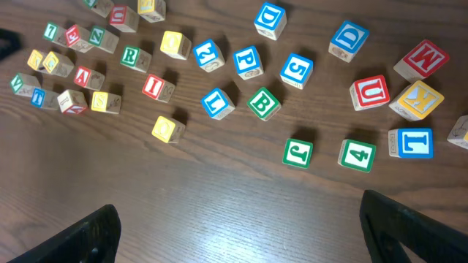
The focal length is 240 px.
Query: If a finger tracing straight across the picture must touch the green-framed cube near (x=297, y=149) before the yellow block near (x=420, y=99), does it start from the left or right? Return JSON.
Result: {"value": "left"}
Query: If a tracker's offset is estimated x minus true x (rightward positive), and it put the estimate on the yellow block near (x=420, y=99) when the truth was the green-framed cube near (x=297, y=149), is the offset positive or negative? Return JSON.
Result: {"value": "positive"}
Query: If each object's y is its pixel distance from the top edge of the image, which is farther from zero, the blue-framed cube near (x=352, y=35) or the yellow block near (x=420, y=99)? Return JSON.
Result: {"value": "the yellow block"}
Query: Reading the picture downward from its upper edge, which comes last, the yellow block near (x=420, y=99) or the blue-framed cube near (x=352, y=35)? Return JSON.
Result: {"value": "the yellow block"}
